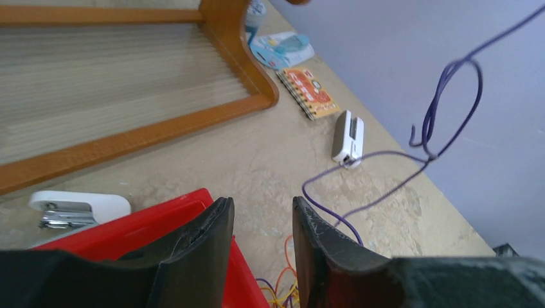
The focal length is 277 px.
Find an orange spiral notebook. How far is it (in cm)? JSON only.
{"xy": [310, 92], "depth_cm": 46.4}
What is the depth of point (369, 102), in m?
0.58
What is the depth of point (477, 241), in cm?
49.7
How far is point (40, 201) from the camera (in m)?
0.20
